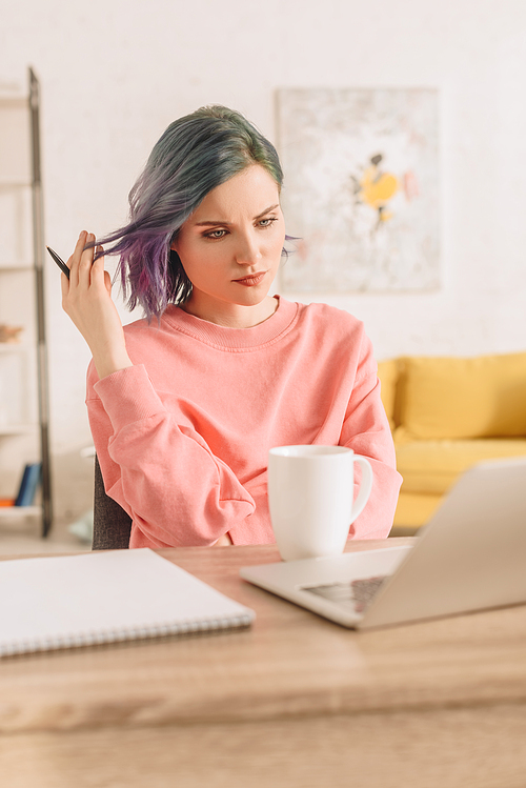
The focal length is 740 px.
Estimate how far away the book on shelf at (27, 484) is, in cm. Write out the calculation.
Edge pixels: (34, 463), (22, 506)
Real span ≈ 20.9 cm
Apparent span = √((34 − 22)² + (506 − 463)²) = 45 px
Depth = focal length × real span / apparent span = 740 × 20.9 / 45 = 343.7 cm
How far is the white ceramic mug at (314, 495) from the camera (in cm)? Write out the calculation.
Edge pixels: (314, 444), (314, 557)
Real span ≈ 9.1 cm
Apparent span = 557 − 444 = 113 px
Depth = focal length × real span / apparent span = 740 × 9.1 / 113 = 59.6 cm
